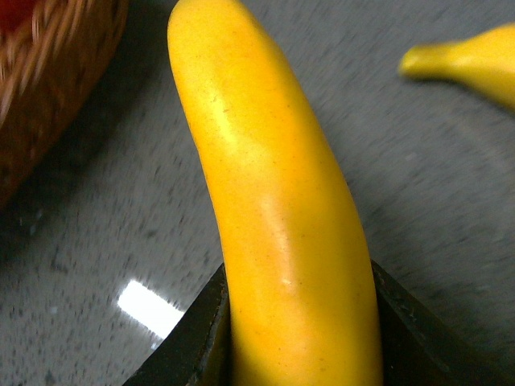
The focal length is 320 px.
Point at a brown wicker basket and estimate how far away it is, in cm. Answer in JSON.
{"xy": [56, 56], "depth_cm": 14.3}
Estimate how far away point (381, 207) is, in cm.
16.3
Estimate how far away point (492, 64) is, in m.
0.157
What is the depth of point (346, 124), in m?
0.181
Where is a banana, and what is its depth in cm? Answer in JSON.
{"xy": [304, 319], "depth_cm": 6.7}
